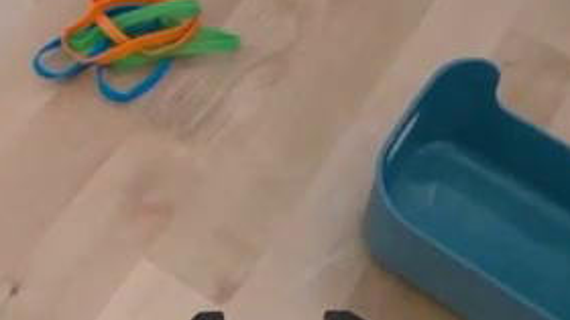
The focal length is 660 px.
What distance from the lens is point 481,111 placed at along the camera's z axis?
34.8 cm

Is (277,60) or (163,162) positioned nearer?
(163,162)

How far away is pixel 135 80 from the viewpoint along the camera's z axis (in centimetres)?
36.1

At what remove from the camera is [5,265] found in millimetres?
298

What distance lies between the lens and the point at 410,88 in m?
0.392

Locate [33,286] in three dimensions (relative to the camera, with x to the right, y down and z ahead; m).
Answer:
(-0.118, 0.059, 0.296)

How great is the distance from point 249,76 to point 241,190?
0.073 m

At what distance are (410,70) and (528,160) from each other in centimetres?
8.6

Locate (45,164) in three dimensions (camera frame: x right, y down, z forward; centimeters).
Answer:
(-12.3, 0.2, 32.9)

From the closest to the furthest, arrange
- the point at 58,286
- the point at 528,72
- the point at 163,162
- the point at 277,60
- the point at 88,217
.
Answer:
the point at 58,286
the point at 88,217
the point at 163,162
the point at 277,60
the point at 528,72

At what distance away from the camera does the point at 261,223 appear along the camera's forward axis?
1.090 feet

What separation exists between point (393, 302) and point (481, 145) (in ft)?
0.322

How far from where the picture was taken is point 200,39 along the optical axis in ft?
1.226

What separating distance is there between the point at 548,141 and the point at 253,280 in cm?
16.0

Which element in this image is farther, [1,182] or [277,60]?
[277,60]

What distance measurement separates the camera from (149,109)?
0.355 metres

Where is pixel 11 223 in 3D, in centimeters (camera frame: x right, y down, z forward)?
(-13.4, 3.0, 30.9)

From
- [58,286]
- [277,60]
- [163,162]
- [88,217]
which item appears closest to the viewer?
[58,286]

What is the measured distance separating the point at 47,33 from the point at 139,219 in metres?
0.127

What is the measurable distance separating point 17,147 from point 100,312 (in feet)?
0.329

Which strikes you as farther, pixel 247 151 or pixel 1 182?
pixel 247 151

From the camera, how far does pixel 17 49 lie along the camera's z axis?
361 mm

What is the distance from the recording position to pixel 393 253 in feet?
1.010
